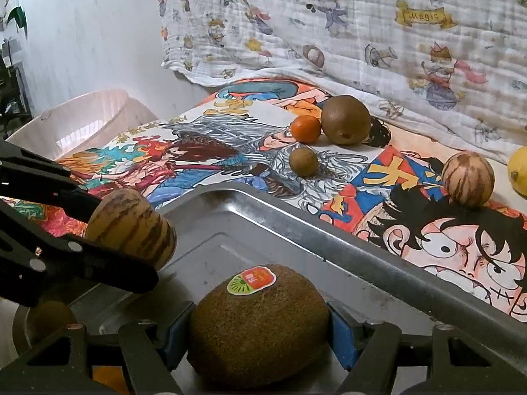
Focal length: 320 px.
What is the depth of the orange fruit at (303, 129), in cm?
35.1
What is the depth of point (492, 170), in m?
0.23
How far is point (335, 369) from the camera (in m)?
0.15
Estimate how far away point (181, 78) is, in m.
0.68
